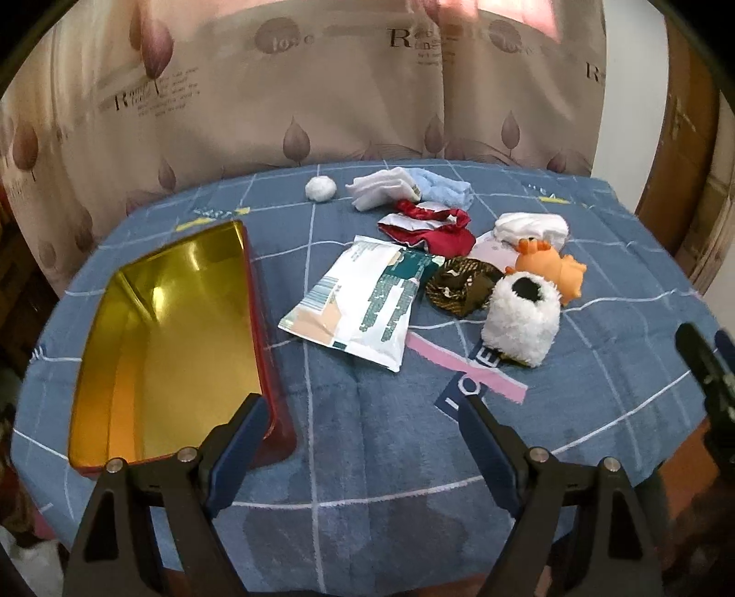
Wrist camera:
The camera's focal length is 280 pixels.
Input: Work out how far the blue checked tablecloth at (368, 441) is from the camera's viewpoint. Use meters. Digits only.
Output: 0.162
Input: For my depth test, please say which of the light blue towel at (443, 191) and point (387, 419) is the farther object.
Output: light blue towel at (443, 191)
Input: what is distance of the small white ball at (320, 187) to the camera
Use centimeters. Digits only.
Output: 36.1
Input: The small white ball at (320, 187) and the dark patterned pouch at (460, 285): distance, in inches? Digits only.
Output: 9.7
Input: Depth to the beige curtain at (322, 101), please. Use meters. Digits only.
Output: 0.393
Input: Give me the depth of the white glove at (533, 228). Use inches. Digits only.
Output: 9.8
